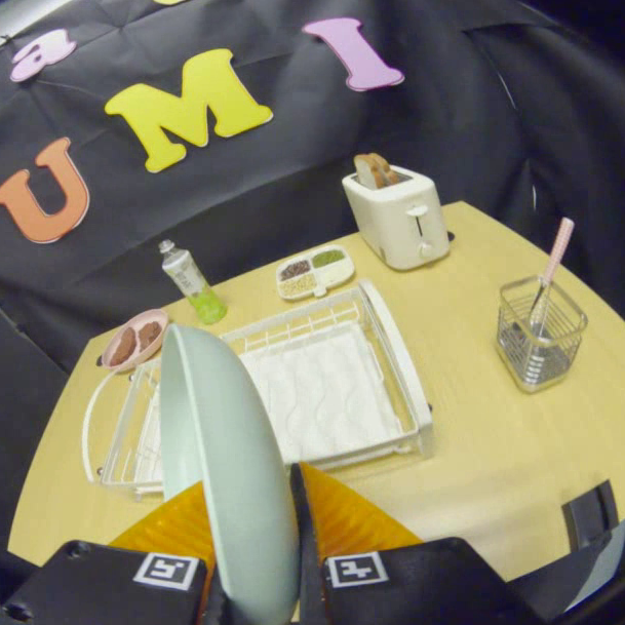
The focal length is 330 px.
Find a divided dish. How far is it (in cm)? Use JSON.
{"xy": [314, 271], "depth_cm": 69.5}
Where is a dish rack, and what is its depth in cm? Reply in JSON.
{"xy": [311, 387], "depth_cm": 43.6}
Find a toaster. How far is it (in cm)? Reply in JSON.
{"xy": [398, 218], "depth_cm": 49.0}
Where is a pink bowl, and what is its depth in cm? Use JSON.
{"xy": [134, 339], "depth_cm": 79.6}
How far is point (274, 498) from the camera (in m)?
0.089
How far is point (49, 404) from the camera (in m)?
0.958
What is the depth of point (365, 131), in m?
0.661
